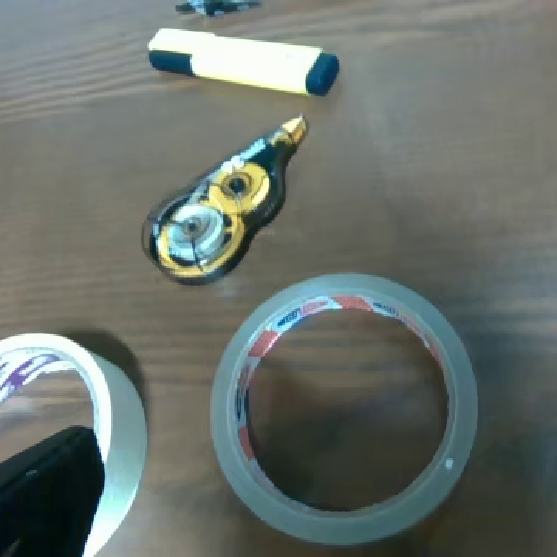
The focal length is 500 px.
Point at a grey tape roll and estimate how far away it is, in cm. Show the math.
Position in the image: (365, 293)
Endpoints: (212, 409), (475, 409)
Span in pixels = 475 - 212 = 263 px
True span: about 9.2 cm
Depth = focal length * true span / span in pixels = 500 * 9.2 / 263 = 17.5 cm
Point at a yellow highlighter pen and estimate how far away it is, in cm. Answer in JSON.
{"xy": [290, 68], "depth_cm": 26.1}
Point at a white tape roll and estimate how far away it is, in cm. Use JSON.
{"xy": [25, 356], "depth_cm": 20.5}
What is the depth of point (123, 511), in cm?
18.3
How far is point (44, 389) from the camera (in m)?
0.22
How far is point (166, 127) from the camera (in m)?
0.28
